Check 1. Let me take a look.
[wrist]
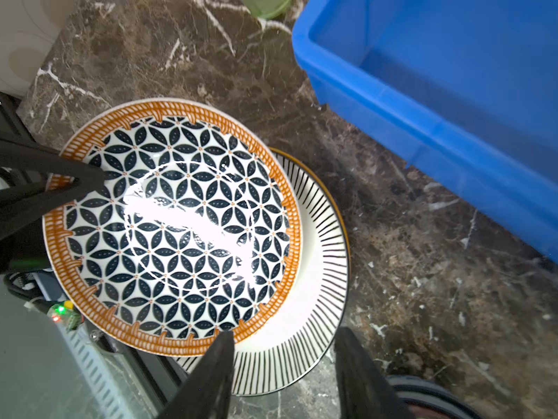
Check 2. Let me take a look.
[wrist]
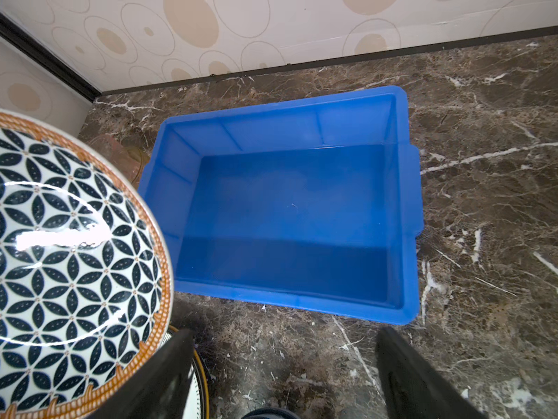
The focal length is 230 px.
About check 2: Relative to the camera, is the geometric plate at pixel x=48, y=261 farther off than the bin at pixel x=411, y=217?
No
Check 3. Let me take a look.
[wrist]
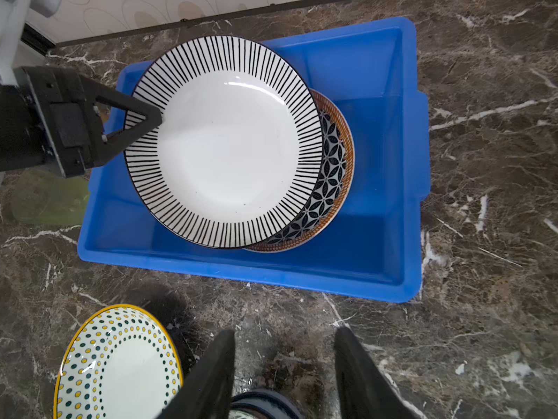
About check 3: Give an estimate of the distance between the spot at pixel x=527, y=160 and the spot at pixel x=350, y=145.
19.2 cm
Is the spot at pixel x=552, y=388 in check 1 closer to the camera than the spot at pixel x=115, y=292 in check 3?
Yes
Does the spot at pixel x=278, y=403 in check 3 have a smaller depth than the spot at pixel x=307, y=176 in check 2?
Yes
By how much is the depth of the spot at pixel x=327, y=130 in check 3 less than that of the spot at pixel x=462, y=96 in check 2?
4.8 cm
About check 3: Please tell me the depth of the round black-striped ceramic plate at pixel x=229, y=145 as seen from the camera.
27.0 cm
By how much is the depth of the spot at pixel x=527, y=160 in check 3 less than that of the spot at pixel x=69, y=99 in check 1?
12.4 cm
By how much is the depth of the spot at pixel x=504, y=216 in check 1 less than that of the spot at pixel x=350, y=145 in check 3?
9.3 cm
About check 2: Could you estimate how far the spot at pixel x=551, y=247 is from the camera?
25.3 cm
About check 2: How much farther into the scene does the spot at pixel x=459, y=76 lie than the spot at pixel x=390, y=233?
4.6 cm
